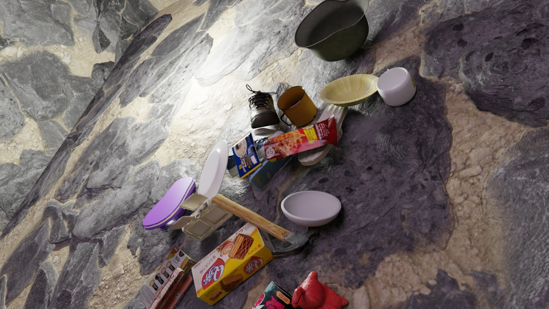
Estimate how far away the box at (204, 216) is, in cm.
117.1
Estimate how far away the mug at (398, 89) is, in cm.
109.5
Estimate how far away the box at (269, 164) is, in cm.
122.2
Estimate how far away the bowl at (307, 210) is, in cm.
99.0
